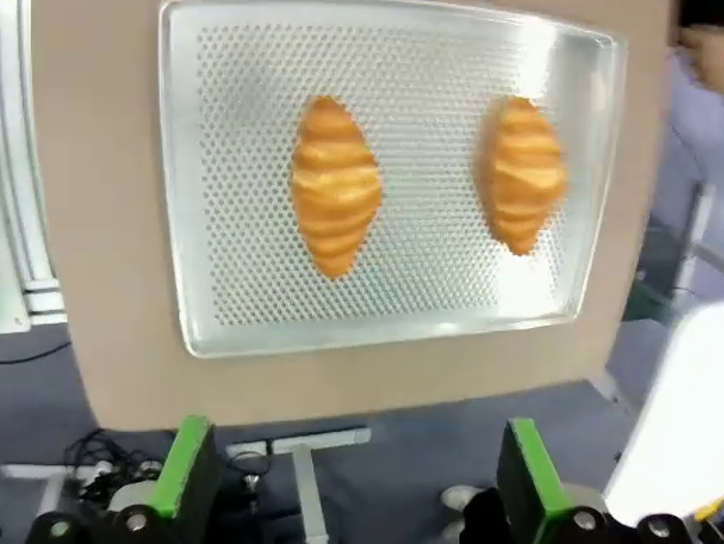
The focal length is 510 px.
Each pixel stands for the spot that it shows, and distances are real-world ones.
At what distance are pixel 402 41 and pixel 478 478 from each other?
204.1cm

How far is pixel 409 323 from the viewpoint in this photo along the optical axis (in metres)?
0.489

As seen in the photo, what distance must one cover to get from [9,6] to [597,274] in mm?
704

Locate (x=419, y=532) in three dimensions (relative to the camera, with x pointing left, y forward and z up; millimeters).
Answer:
(-269, 2129, -1205)

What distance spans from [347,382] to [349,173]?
229 mm

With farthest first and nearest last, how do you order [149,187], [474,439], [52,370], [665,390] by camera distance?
[474,439] > [52,370] > [665,390] > [149,187]

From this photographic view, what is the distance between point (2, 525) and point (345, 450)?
165.0 centimetres

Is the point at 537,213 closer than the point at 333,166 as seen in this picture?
No

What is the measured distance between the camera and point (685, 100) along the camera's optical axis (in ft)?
4.849

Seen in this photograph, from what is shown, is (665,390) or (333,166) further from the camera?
(665,390)

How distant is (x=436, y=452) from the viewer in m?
1.895

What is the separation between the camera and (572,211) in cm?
48.0

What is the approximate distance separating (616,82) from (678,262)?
98.1 cm

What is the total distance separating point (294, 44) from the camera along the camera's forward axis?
14.18 inches

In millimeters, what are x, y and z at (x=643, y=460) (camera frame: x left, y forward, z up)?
(-485, 735, -321)

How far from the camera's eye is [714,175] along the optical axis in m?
1.647

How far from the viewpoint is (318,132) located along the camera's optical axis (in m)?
0.362

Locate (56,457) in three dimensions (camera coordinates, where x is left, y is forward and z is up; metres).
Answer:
(1.149, 1.571, -0.692)

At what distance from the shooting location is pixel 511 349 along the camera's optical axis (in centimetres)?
53.8

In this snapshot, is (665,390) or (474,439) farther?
(474,439)

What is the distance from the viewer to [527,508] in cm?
10.4

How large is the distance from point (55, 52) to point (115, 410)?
0.342 metres

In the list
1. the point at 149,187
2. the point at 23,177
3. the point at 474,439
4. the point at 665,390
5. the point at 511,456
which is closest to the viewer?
the point at 511,456
